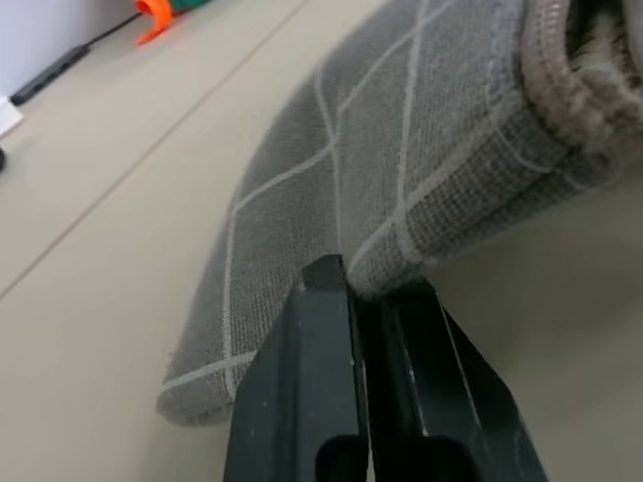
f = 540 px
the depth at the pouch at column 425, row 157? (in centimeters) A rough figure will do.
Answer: approx. 7cm
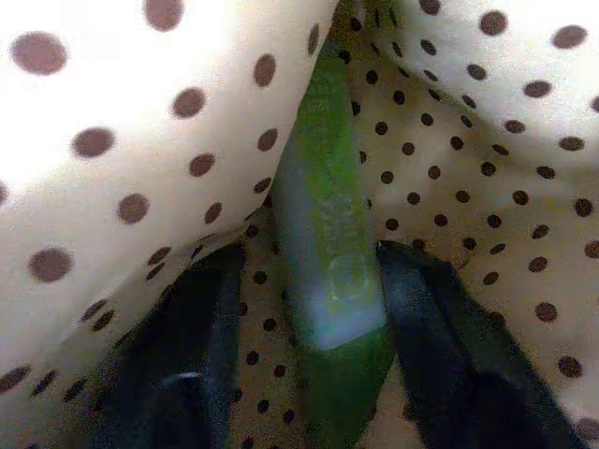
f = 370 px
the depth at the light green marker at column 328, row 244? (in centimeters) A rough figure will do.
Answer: approx. 9cm
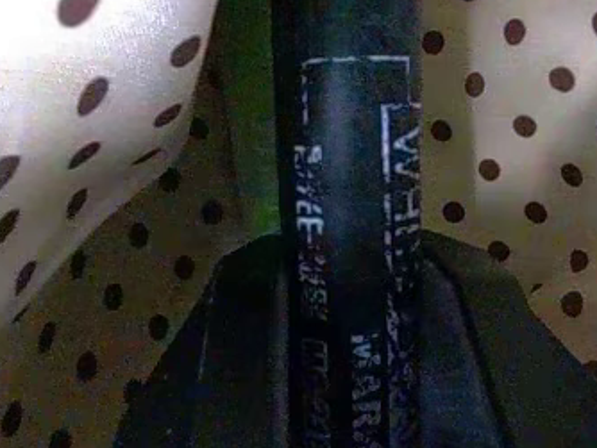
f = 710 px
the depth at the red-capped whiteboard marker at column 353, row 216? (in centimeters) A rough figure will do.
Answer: approx. 8cm
